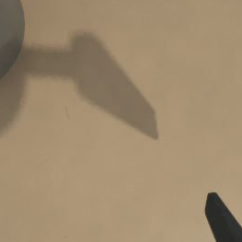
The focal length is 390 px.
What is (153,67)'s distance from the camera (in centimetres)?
15.6

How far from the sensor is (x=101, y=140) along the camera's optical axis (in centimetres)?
15.7

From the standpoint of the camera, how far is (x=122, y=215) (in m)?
0.159

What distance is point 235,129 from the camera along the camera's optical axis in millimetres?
158

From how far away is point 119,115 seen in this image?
0.513 feet

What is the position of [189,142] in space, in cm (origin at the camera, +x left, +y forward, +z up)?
(-2.7, 15.8, -0.8)

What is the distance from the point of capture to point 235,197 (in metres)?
0.160

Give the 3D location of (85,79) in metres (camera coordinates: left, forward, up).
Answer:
(0.014, 0.155, 0.016)

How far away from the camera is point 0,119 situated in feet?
0.509

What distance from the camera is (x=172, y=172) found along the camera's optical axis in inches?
6.24

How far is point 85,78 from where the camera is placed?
15.5 cm

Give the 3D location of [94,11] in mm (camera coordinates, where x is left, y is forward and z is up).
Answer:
(11, 154, 43)
